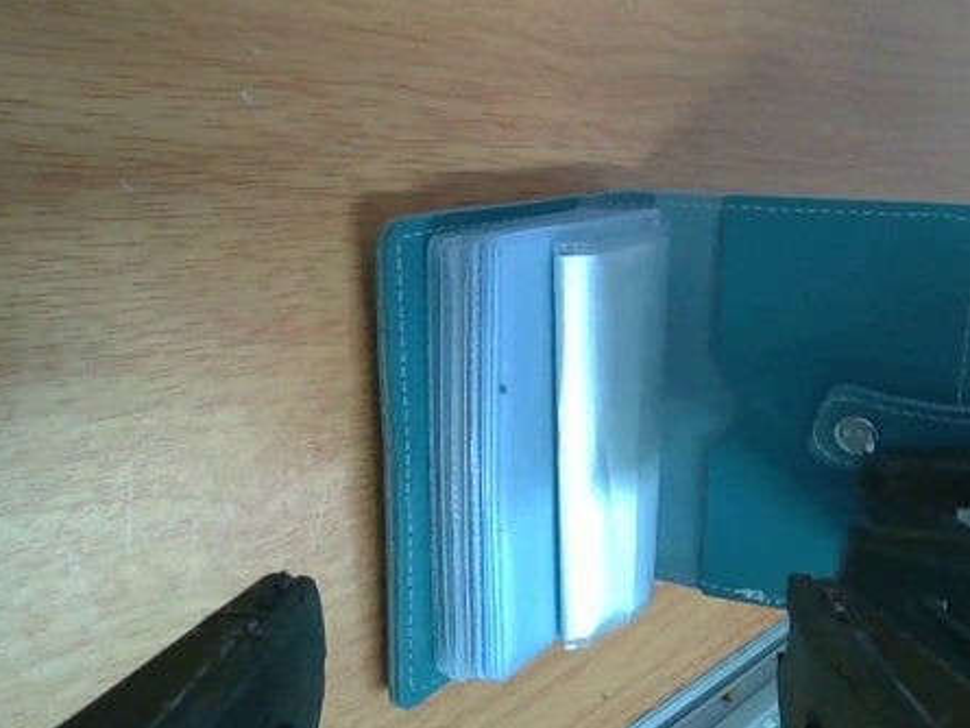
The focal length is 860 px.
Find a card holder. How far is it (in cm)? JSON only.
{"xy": [820, 317], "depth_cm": 19.3}
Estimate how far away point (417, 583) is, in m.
0.17
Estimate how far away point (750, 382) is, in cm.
20.0
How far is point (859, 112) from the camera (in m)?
0.30
